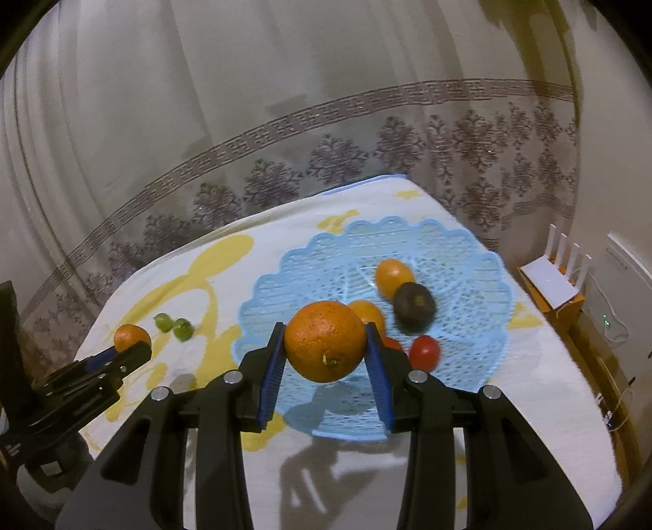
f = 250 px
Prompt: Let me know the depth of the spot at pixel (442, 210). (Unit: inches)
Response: About 13 inches.

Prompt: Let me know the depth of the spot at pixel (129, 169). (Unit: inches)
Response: About 18 inches.

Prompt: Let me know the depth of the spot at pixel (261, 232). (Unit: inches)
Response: About 18 inches.

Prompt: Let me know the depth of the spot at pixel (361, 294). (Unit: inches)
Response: About 10 inches.

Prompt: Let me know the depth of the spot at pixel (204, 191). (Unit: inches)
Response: About 21 inches.

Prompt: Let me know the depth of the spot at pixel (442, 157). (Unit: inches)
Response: About 17 inches.

